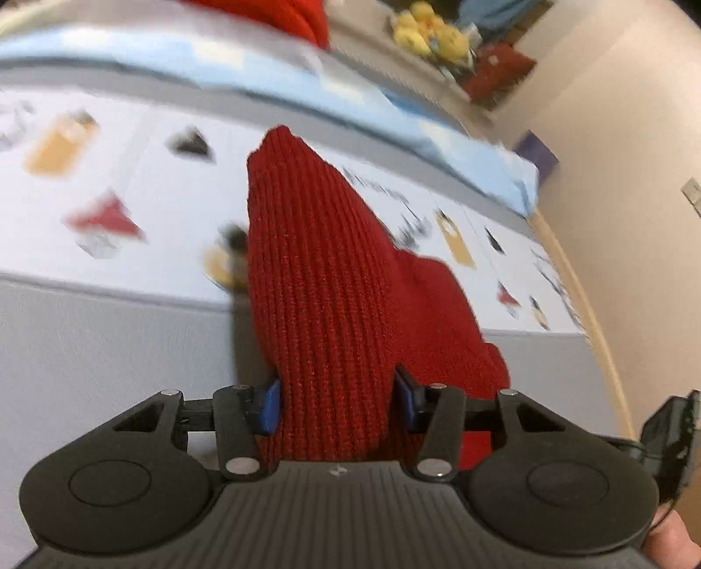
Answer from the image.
The camera depth at the spot at (x=273, y=33) is 53.2 cm.
Depth comparison of the spot at (x=376, y=135) and the spot at (x=528, y=96): the farther is the spot at (x=528, y=96).
The z-distance from the camera to the spot at (x=597, y=416) is 54.3 cm.
Looking at the spot at (x=603, y=380) and the spot at (x=614, y=240), the camera sits closer to the spot at (x=603, y=380).
Between the spot at (x=603, y=380) and the spot at (x=597, y=416), the distance is 17.1 cm.
Looking through the camera, the spot at (x=76, y=224) is about 22.7 cm away.
The direct distance between the spot at (x=76, y=224) and the spot at (x=614, y=240) works out to 157.9 cm.
